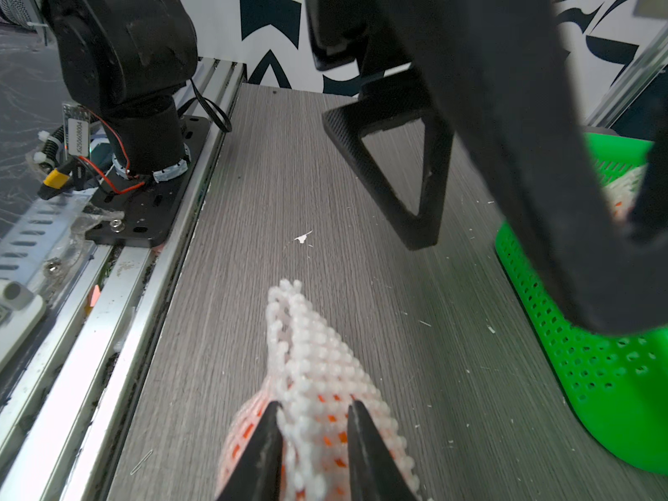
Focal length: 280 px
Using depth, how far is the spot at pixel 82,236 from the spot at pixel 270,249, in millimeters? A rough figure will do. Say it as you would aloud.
one hundred fifty millimetres
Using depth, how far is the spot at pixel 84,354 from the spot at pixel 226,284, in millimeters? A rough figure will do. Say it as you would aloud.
ninety-seven millimetres
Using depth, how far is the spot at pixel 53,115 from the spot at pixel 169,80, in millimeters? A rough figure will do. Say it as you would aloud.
two hundred thirteen millimetres
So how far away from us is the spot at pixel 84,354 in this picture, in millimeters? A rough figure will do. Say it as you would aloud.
one hundred seventy-three millimetres
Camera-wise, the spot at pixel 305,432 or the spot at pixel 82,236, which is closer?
the spot at pixel 305,432
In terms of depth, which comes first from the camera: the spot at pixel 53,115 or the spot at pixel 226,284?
the spot at pixel 226,284
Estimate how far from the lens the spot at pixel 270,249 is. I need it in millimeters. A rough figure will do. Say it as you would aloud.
two hundred fifty-four millimetres
